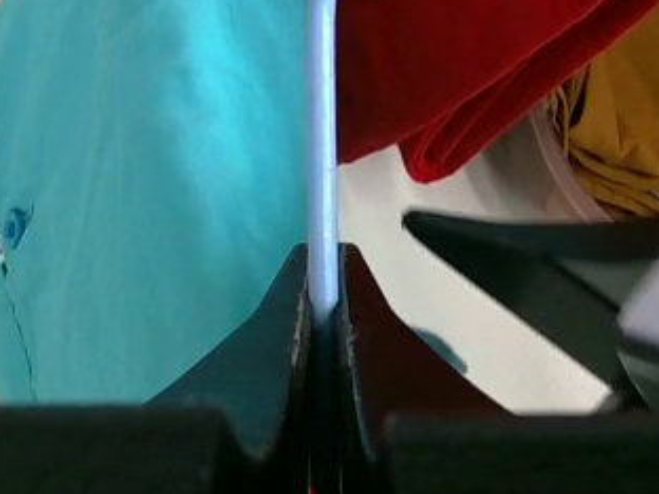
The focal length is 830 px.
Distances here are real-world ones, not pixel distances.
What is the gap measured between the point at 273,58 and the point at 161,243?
0.228 ft

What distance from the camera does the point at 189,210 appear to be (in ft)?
0.726

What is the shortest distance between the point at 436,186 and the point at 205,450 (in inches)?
19.54

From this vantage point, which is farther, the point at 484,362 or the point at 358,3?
the point at 484,362

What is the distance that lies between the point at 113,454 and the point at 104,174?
0.229 meters

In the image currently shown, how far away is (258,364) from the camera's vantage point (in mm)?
95

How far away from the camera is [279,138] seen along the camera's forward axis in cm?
23.9

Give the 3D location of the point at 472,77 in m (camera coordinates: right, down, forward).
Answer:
(0.059, -0.070, 0.333)

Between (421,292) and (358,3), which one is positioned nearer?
(358,3)

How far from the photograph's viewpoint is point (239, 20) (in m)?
0.249

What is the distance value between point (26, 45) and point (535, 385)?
13.75 inches

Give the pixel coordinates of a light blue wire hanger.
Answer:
(324,53)

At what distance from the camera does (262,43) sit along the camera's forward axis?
0.252m

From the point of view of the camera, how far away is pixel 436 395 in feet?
0.279

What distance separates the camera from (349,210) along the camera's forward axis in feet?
1.650

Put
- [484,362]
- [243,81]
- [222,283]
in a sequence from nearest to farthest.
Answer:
[222,283]
[243,81]
[484,362]

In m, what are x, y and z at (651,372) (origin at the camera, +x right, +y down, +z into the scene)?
(0.043, 0.017, 0.113)

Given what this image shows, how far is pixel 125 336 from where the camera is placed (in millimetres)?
238
